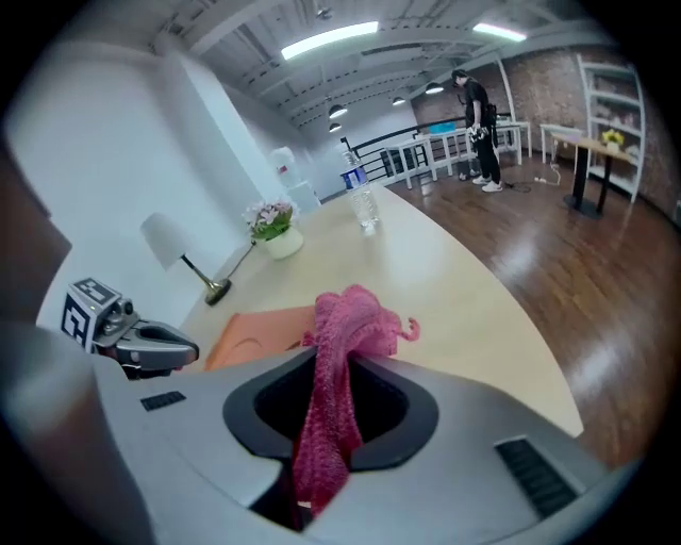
If I'm looking through this camera, how far away is the spot at pixel (x=282, y=254)? Use a full sentence.
Seen from the camera, the spot at pixel (x=282, y=254) lies at a depth of 516 millimetres.
If I'm looking through this camera, how far away is the spot at pixel (x=441, y=160)? Use a full sentence.
Seen from the camera, the spot at pixel (x=441, y=160) lies at a depth of 2394 millimetres.
If I'm looking through this camera, how far away is the spot at pixel (x=394, y=287)? Use a full sentence.
Seen from the camera, the spot at pixel (x=394, y=287) lies at a depth of 257 millimetres.
If I'm looking through this camera, how far away is the spot at pixel (x=239, y=166)? Use a full sentence.
Seen from the camera, the spot at pixel (x=239, y=166) lies at a depth of 942 millimetres.
If I'm looking through this camera, how far away is the spot at pixel (x=241, y=218)? Use a full sentence.
Seen from the camera, the spot at pixel (x=241, y=218) lies at a depth of 1160 millimetres.
